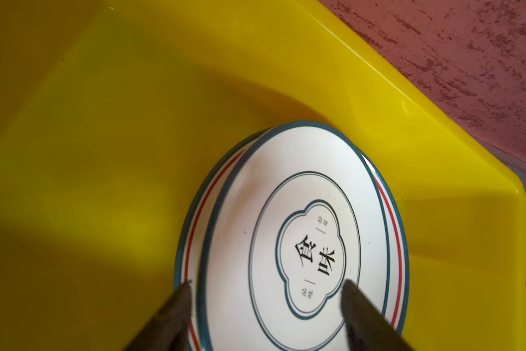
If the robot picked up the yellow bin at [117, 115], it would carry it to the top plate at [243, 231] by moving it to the right in the frame.
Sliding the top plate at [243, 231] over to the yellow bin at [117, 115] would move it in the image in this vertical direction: up.
